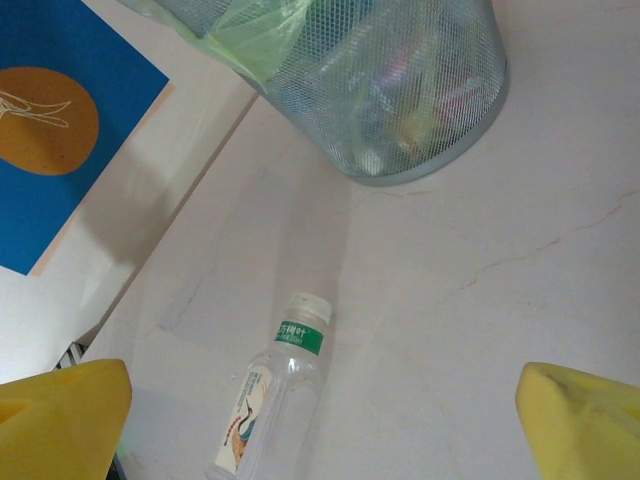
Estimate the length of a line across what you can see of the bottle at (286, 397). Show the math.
Actual size ≈ 6.5 cm
Edge pixels: (244, 380), (314, 408)
Size in pixels = sqrt((314 - 244)^2 + (408 - 380)^2) = 75 px
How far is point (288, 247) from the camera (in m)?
0.470
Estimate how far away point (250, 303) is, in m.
0.461
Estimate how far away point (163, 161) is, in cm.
73.3
